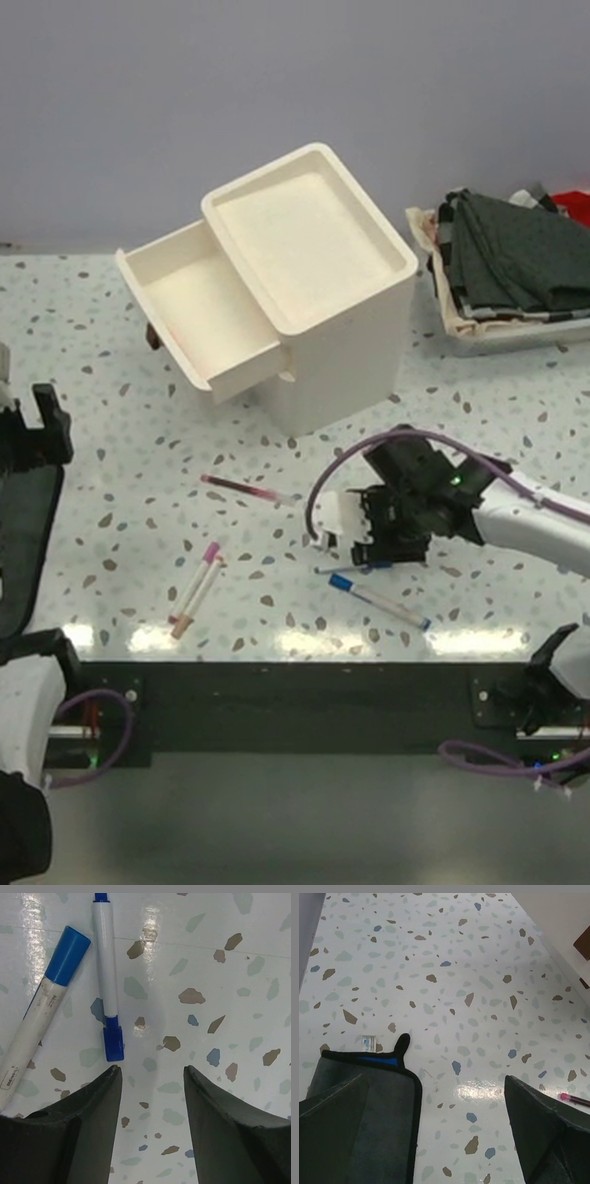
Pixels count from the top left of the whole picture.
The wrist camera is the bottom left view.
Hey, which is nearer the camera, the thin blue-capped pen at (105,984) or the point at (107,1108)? point at (107,1108)
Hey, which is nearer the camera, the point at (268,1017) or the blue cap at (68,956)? blue cap at (68,956)
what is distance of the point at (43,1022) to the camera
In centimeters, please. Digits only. 15.1
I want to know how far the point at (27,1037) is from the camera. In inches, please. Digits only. 6.1
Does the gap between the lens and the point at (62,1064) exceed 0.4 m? no
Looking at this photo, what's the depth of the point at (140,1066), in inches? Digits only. 7.6
